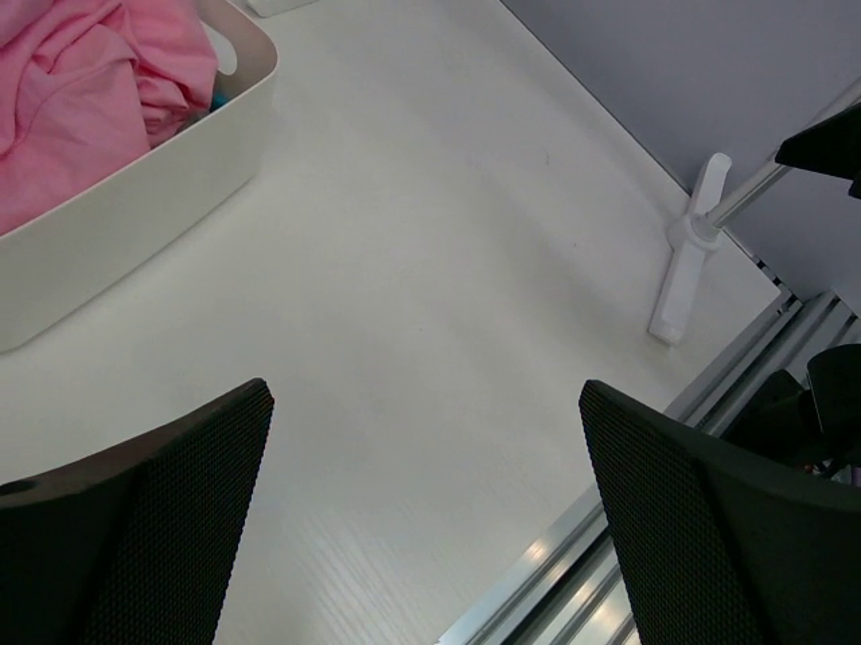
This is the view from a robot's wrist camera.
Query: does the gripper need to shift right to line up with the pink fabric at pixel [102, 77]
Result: no
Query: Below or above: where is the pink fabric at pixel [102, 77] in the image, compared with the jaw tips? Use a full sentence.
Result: In the image, the pink fabric at pixel [102, 77] is above the jaw tips.
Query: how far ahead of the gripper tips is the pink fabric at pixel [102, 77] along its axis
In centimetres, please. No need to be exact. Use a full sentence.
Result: Along the tool axis, the pink fabric at pixel [102, 77] sits beyond the tool tip by 21 cm.
